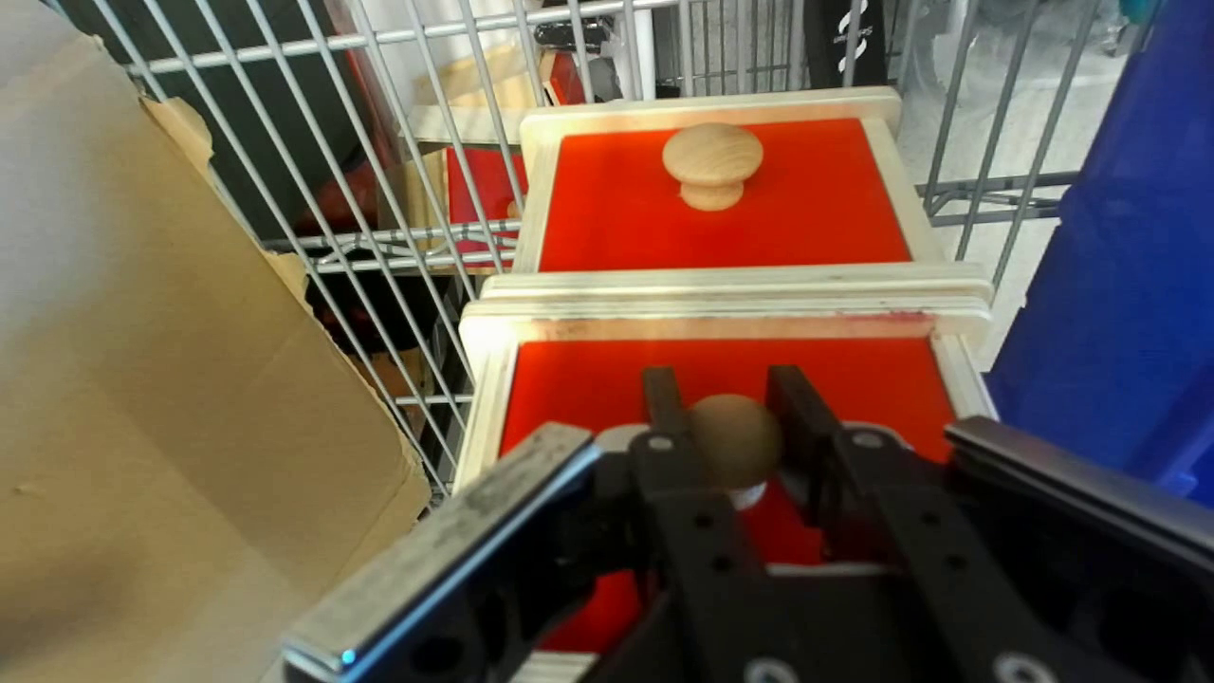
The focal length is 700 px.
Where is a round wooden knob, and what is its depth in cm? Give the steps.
Location: (714, 150)
Edges: (680, 182), (758, 139)
Apparent size = √((758 − 680)² + (182 − 139)²) = 89 px
True size ≈ 3.1 cm
Depth = focal length × true size / apparent size = 700 × 3.1 / 89 = 24.4 cm
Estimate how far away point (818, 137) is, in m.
0.253
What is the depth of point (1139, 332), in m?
0.233
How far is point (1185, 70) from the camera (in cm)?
20.8
